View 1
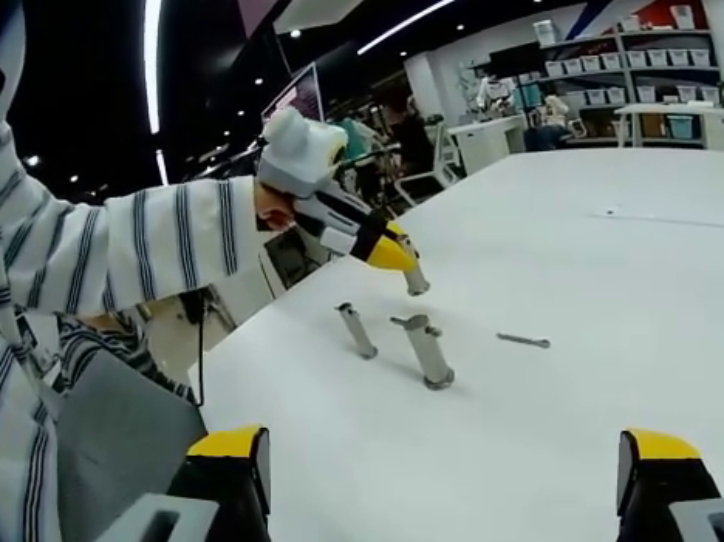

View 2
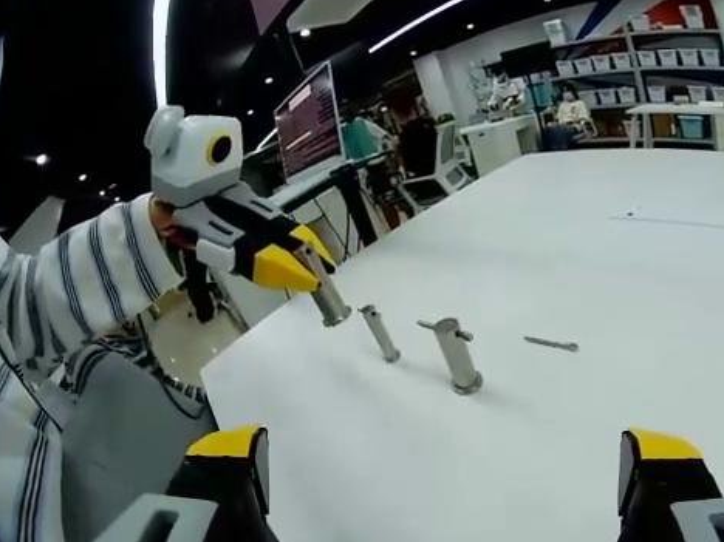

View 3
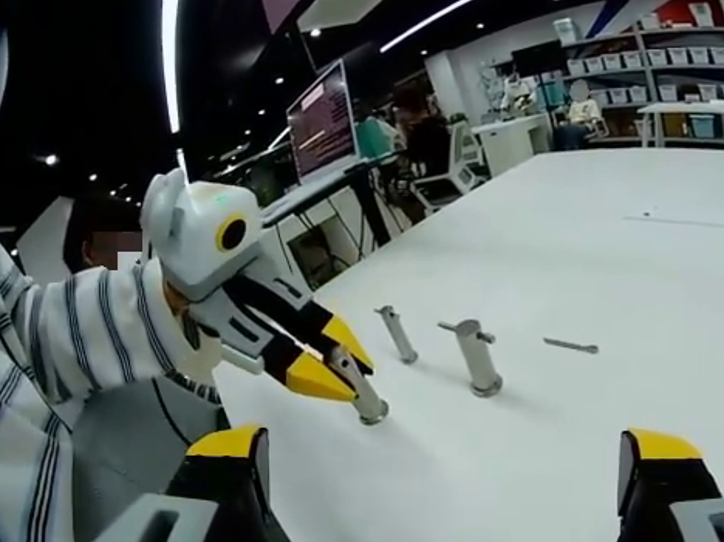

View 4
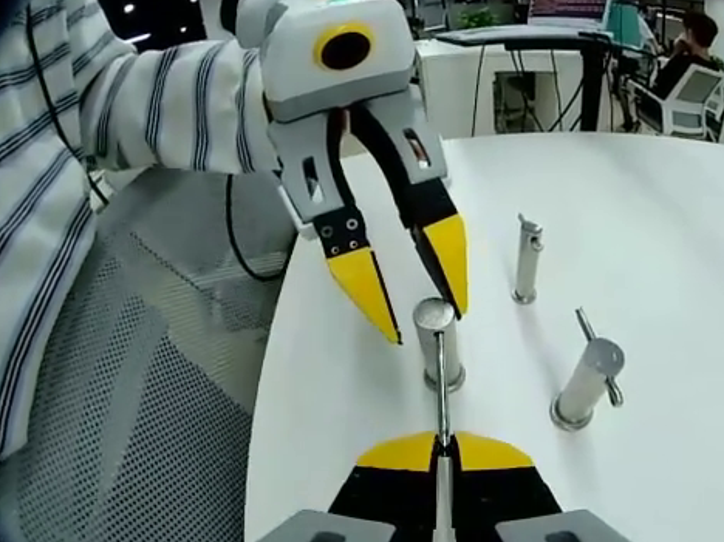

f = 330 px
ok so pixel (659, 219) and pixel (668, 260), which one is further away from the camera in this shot Pixel (659, 219) is the farther one.
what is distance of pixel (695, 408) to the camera That's 0.4ft.
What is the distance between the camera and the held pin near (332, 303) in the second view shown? That's 0.8ft.
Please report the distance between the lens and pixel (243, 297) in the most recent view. I'd say 1.0ft.
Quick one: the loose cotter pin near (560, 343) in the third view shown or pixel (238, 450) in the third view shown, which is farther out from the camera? The loose cotter pin near (560, 343) in the third view shown is further.
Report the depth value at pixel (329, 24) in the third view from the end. I'd say 9.7ft.
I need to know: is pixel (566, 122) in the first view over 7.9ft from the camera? yes
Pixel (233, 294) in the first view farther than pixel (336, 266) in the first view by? About 4.7ft further away.
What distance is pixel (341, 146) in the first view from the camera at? Pixel (341, 146) in the first view sits about 1.0ft away.
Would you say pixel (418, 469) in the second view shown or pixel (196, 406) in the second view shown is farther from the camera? The farther one is pixel (196, 406) in the second view shown.
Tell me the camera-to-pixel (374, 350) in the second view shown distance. That's 1.2ft.
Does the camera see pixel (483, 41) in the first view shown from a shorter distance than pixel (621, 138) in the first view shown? no
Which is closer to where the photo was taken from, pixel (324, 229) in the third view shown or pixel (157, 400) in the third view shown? I'd say pixel (157, 400) in the third view shown.
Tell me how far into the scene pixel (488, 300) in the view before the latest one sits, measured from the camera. 1.2ft or so.
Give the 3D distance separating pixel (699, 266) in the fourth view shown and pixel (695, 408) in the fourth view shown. It comes to 0.5ft.
